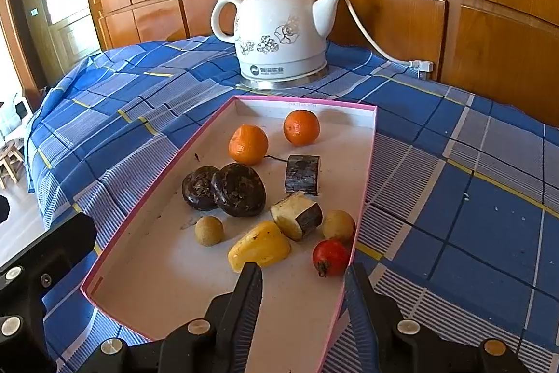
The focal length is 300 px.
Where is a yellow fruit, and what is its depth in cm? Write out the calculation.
Pixel: (265, 245)
Opposite edges: (232, 270), (281, 233)
Size in the image = √((281 − 232)² + (270 − 233)²) = 61 px
Physical size ≈ 4.5 cm
Distance from the camera = focal length × physical size ÷ size in the image = 300 × 4.5 ÷ 61 = 22.1 cm
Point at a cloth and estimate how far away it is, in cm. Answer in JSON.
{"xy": [497, 225], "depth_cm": 23.9}
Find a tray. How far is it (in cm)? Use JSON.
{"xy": [152, 280], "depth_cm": 21.3}
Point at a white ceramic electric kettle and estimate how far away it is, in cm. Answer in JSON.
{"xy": [280, 27], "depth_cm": 38.1}
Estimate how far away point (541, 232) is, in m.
0.226
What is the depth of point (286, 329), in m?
0.184
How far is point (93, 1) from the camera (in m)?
1.654
